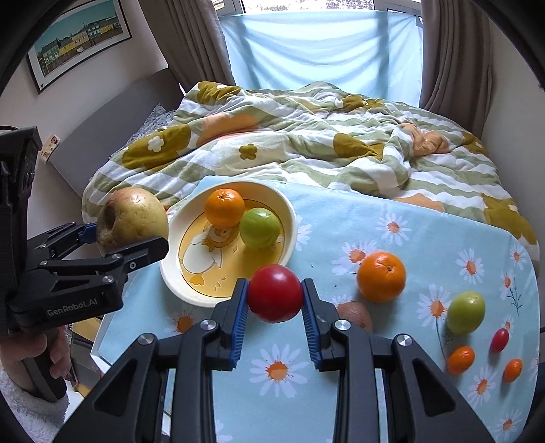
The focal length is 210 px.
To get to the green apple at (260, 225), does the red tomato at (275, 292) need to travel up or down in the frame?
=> Up
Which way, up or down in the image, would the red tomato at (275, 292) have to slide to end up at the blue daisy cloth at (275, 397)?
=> Down
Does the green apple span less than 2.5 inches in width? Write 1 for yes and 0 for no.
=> 1
